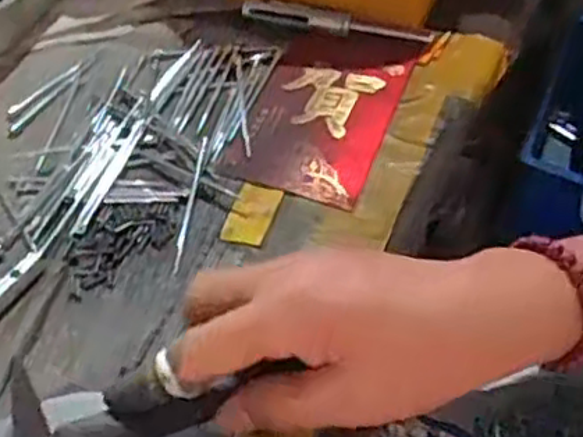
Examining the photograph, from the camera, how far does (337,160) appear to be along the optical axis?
1.634 feet

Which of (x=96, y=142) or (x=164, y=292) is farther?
(x=96, y=142)

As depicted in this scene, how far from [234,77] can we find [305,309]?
261 millimetres

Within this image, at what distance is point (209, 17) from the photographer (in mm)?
593

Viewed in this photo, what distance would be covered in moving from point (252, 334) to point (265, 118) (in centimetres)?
22.2

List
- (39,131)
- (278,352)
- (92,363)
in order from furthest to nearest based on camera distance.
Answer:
1. (39,131)
2. (92,363)
3. (278,352)

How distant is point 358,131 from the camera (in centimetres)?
51.4

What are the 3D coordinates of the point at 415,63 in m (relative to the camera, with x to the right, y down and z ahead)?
(0.087, -0.109, 0.565)

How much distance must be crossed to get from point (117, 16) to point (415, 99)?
226 mm

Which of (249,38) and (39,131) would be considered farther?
(249,38)

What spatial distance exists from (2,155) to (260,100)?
0.166 m

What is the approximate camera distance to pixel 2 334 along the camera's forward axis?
414mm

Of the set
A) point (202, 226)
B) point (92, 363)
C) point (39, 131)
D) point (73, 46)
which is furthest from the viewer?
point (73, 46)

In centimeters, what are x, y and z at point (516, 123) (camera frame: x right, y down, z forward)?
(35.2, -15.0, 126.4)

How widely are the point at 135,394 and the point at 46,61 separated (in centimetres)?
30.5

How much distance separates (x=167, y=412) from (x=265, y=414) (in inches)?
1.62

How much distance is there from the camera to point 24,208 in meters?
0.463

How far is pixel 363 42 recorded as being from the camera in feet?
1.885

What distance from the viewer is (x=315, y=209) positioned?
47.2 centimetres

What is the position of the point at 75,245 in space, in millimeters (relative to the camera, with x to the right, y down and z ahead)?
(-118, 15, 445)

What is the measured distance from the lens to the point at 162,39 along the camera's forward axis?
0.574 metres

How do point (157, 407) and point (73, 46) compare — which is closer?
point (157, 407)

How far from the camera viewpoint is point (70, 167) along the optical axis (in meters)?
0.481
